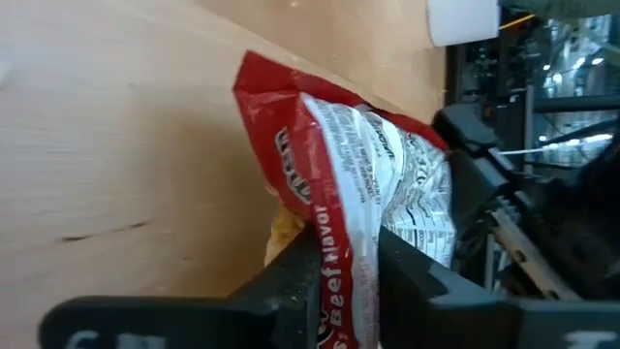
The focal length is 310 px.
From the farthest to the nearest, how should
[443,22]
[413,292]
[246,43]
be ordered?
[443,22]
[246,43]
[413,292]

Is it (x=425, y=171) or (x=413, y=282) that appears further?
(x=425, y=171)

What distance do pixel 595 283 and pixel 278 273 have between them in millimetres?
140

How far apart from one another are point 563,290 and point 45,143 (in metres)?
0.196

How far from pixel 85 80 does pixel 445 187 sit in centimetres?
13.7

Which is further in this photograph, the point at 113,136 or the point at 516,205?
the point at 516,205

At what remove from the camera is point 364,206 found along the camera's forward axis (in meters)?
0.082

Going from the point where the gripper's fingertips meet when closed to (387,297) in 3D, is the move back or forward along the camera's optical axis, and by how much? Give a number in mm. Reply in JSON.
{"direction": "back", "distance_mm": 31}

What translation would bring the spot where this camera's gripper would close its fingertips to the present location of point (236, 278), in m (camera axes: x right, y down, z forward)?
(-0.043, 0.025, 0.028)

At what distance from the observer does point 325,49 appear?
201mm

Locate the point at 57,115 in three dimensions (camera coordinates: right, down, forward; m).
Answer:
(-0.065, -0.016, 0.079)

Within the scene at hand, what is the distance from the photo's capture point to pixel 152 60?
10.1cm

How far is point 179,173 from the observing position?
0.111 metres

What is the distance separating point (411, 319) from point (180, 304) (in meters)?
0.049

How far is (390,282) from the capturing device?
0.248 ft

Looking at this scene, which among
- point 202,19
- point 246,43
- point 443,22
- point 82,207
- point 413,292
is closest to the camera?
point 413,292

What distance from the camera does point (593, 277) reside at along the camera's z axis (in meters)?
0.129

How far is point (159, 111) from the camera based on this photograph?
103mm

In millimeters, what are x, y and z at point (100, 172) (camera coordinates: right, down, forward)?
(-60, -2, 88)

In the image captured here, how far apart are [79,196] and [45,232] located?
0.011 meters

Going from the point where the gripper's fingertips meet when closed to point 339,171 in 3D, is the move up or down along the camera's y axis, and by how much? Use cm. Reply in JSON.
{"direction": "up", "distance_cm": 2.1}

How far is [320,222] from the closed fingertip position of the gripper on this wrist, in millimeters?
34

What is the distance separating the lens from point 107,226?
9.0 cm

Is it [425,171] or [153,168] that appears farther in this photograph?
[425,171]

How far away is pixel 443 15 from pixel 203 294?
1.375 feet

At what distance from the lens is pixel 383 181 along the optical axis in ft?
0.307

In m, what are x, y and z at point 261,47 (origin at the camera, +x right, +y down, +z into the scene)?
(-0.024, -0.061, 0.146)
